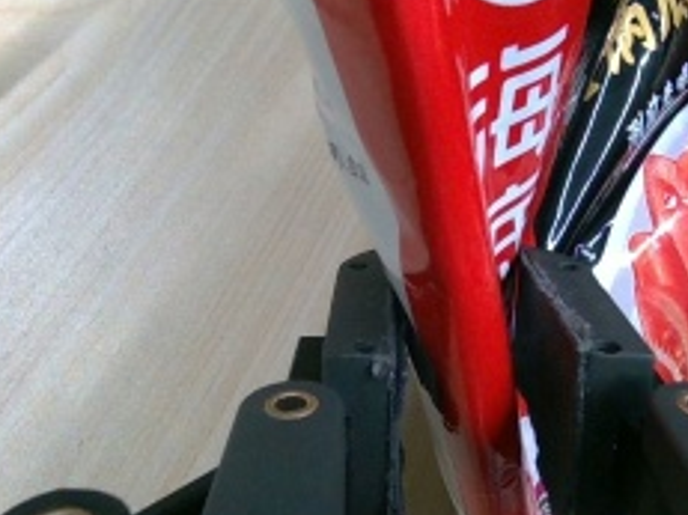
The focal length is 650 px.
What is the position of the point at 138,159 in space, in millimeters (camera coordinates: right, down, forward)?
(-55, -26, 179)

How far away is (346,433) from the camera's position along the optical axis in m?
0.069

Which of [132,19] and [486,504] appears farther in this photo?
[132,19]

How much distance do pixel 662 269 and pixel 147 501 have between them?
0.118m

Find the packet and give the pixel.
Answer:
(516,96)

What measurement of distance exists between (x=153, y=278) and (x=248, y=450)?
0.360ft

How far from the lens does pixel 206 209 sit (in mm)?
178

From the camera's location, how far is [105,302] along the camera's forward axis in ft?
0.523

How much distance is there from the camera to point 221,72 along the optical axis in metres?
0.201

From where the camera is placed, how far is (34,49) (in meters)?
0.186

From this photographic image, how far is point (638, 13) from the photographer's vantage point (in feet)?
0.352

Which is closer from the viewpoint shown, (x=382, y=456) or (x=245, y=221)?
(x=382, y=456)

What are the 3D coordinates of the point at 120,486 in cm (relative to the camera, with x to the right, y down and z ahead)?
(-4.7, 4.9, 14.2)

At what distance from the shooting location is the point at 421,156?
61 mm

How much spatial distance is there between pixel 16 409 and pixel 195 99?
0.097m

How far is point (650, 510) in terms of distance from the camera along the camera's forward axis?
0.067m

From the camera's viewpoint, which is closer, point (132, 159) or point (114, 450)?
point (114, 450)

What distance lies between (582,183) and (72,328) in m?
0.117
